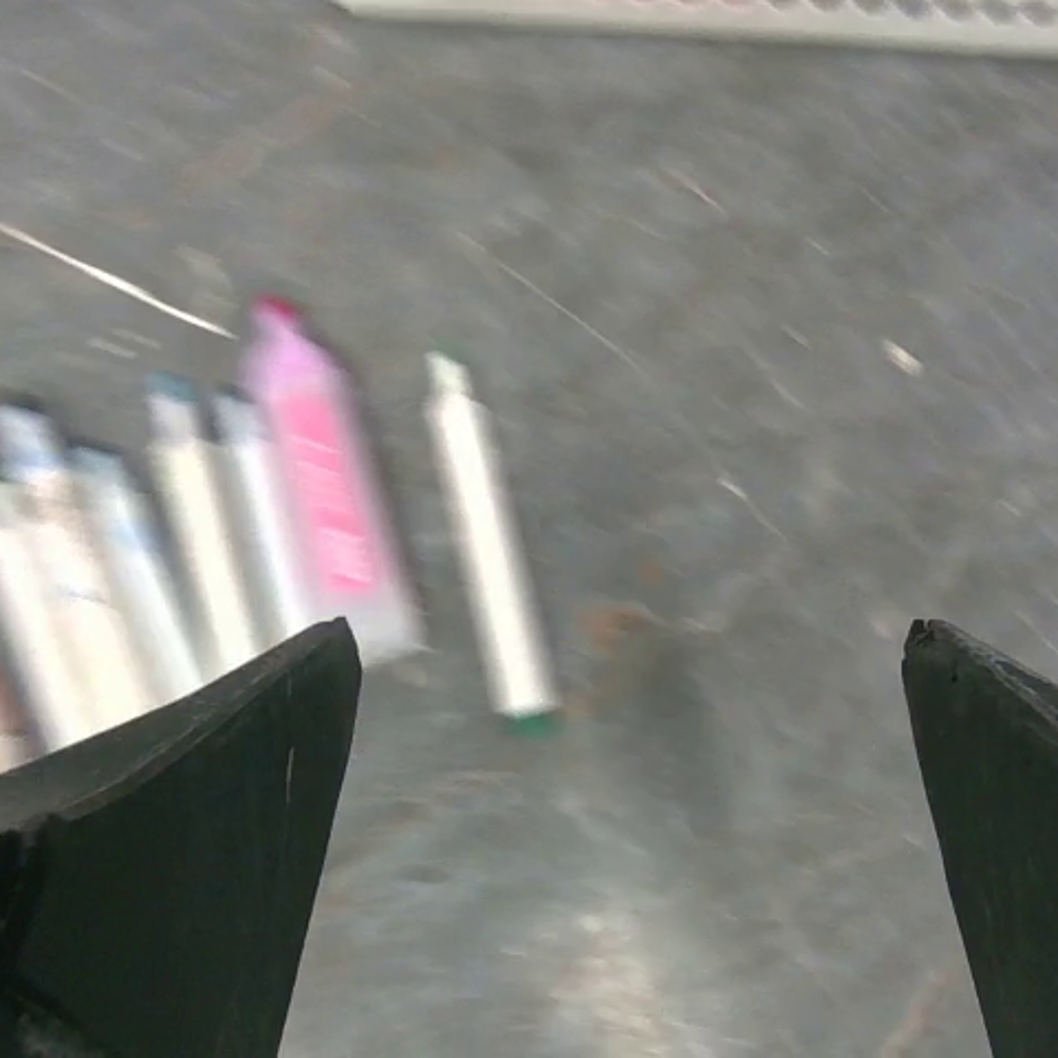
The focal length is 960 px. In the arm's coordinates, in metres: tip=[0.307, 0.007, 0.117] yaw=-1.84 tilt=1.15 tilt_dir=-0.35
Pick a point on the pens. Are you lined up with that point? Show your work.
Pens: at (201, 552)
Going straight down, the gripper lands at: (561, 698)
Offset right in the picture ≈ -0.093 m
Offset up in the picture ≈ 0.033 m
Picture right, in the arm's axes = (cos(yaw), sin(yaw)) = (cos(-1.84), sin(-1.84)) = (-0.266, -0.964)
Picture up, in the arm's axes = (-sin(yaw), cos(yaw)) = (0.964, -0.266)
Move = offset right · picture right + offset up · picture up = -0.093 · (-0.266, -0.964) + 0.033 · (0.964, -0.266) = (0.057, 0.081) m
Goal = tip + move = (0.307, 0.007) + (0.057, 0.081) = (0.364, 0.088) m
Length of the move = √(0.057² + 0.081²) = 0.099 m
Lined up (within 0.02 m)? 0.099 ≥ 0.02, so no
